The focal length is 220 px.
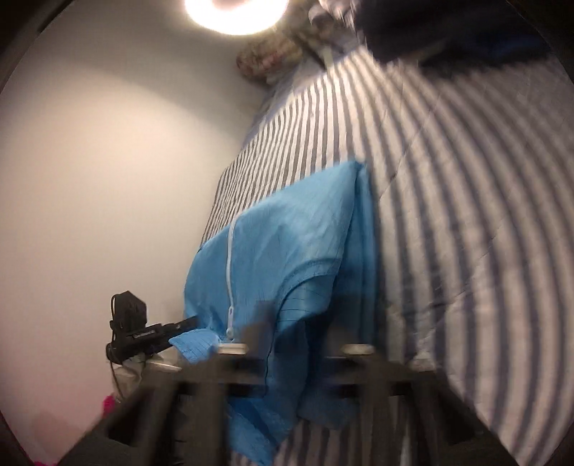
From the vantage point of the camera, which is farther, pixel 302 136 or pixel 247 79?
pixel 247 79

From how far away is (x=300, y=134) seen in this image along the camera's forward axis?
31.9 cm

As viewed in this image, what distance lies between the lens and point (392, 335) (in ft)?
0.37

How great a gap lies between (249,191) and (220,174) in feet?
1.42

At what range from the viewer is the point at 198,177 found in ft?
2.29

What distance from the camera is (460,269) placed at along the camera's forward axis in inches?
3.55

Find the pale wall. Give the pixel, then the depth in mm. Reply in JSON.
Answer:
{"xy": [107, 161], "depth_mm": 501}

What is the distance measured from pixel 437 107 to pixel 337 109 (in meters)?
0.16

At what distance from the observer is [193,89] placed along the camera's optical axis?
2.494 feet

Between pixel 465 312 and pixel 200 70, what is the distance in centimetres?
130.9

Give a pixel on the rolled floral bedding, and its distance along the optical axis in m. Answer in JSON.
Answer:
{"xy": [269, 59], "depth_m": 0.793}

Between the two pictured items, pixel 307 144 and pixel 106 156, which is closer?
pixel 307 144

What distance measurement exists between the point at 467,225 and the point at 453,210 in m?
0.01

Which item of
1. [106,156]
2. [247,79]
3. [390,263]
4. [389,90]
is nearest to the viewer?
[390,263]

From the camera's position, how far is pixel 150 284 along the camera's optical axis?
0.53m

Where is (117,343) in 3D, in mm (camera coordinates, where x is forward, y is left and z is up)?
(244, 263, -148)

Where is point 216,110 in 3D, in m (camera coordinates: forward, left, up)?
(0.814, 0.314, 0.605)

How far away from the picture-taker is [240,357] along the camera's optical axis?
0.07m

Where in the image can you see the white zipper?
(231, 313)

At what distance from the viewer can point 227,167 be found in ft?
2.31
